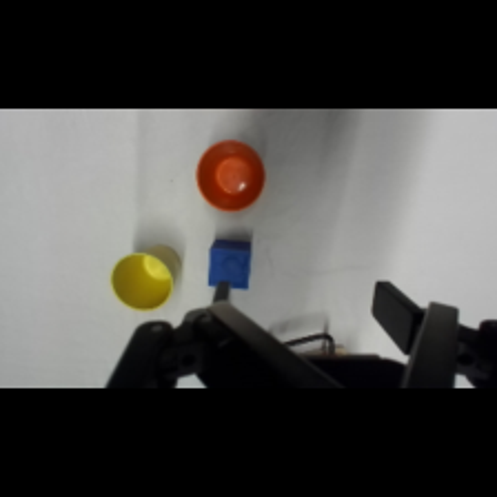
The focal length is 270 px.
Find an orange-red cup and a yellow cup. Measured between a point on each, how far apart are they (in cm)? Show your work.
Orange-red cup: at (229, 174), depth ~ 38.6 cm
Yellow cup: at (145, 280), depth ~ 41.2 cm
Difference in the image plane ~ 20.4 cm
Depth difference = 41.2 - 38.6 = 2.6 cm
Straight-line distance = sqrt(difference in the image plane**2 + depth difference**2) = sqrt(20.4**2 + 2.6**2) = 20.6 cm
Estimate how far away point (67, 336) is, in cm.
45.8
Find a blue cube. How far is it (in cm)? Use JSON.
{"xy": [229, 260], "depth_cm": 37.7}
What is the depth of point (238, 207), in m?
0.346
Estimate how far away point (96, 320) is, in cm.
45.1
